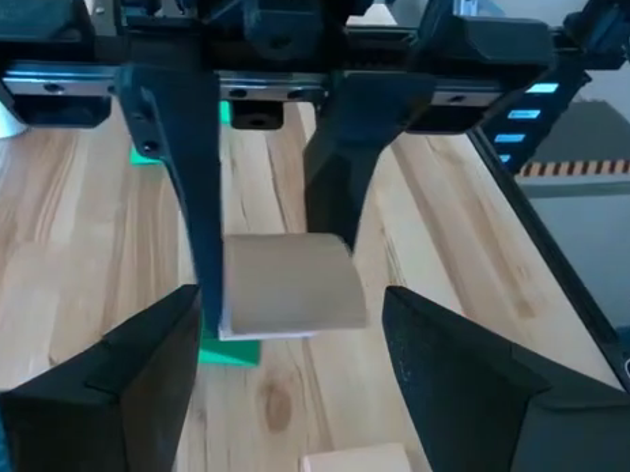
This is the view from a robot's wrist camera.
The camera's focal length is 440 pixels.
How far must the end effector move forward until its tips are level with the plain wooden block at (294,297)? 1.0cm
